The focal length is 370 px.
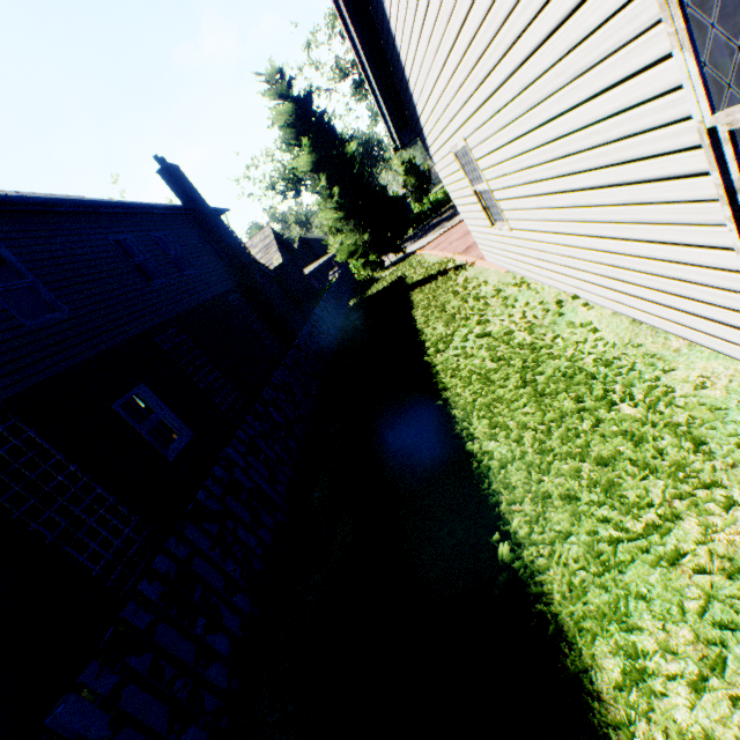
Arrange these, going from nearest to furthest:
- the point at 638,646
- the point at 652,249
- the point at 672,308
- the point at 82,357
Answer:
the point at 638,646 < the point at 652,249 < the point at 672,308 < the point at 82,357

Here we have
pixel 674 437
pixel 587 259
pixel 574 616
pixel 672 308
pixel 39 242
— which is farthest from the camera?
pixel 39 242

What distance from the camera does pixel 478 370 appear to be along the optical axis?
479 centimetres

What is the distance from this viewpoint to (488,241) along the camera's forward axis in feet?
25.3

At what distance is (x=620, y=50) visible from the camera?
2.17 meters

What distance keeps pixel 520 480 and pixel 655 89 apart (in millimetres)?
2676

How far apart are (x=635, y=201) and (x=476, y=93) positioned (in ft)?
8.03

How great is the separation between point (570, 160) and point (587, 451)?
2.53 metres

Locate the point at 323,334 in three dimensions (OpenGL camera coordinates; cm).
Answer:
(-140, 105, -1102)

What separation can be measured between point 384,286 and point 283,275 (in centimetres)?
884

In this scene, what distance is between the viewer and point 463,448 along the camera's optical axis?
3.71 m

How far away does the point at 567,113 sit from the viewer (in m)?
2.95

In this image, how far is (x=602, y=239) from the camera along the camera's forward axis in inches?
141

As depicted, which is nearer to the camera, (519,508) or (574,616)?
(574,616)

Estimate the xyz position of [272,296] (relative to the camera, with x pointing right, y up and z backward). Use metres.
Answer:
(-4.30, 3.23, -16.28)

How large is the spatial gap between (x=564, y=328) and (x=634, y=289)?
1064 millimetres

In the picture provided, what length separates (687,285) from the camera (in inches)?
112

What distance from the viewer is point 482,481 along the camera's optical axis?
3205 millimetres

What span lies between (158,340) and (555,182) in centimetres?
918

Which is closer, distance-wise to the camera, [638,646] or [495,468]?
[638,646]

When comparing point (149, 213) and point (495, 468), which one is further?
point (149, 213)

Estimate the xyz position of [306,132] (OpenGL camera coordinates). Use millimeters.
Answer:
(-4159, 15683, -24422)

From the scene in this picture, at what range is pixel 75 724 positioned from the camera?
2.19 meters
